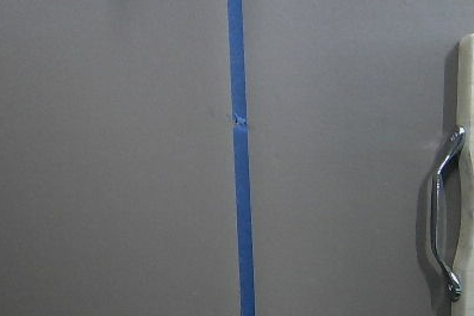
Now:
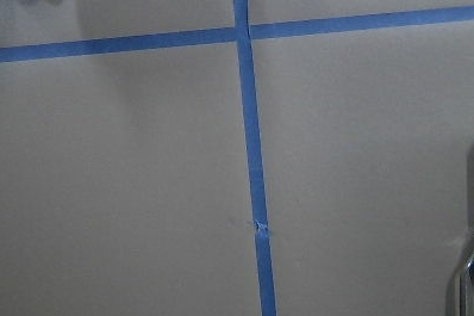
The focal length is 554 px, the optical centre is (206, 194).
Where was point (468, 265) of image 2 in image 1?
[441, 167]
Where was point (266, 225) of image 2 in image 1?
[245, 120]
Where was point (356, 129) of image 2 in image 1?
[339, 28]
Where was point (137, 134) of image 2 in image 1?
[120, 20]
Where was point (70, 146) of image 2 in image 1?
[51, 28]
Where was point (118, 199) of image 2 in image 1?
[97, 85]
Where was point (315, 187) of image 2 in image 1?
[295, 84]
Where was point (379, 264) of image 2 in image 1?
[354, 163]
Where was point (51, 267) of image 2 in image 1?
[26, 151]
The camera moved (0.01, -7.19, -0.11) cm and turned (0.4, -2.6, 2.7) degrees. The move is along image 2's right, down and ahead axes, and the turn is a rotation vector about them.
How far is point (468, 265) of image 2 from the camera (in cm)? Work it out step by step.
Match in image 1: (441, 167)
Lens distortion: small
Corrected for the turn = (441, 167) rotated by (-0.4, 2.6, -2.7) degrees = (470, 158)
Parallax in y = 158 − 265 = -107 px
Pixels from centre = 158 − 194 = -36 px
Depth = (focal length × move down − pixels from centre × move ahead) ÷ parallax = (554 × (-7.19) − (-36) × (-0.11)) ÷ (-107) = (-3983.26 − 3.96) ÷ (-107) = -3987.22 ÷ (-107) = 37.3 cm
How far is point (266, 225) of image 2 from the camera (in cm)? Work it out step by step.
Match in image 1: (245, 120)
Lens distortion: small
Corrected for the turn = (245, 120) rotated by (-0.4, 2.6, -2.7) degrees = (267, 121)
Parallax in y = 121 − 225 = -104 px
Pixels from centre = 121 − 194 = -73 px
Depth = (focal length × move down − pixels from centre × move ahead) ÷ parallax = (554 × (-7.19) − (-73) × (-0.11)) ÷ (-104) = (-3983.26 − 8.03) ÷ (-104) = -3991.29 ÷ (-104) = 38.4 cm
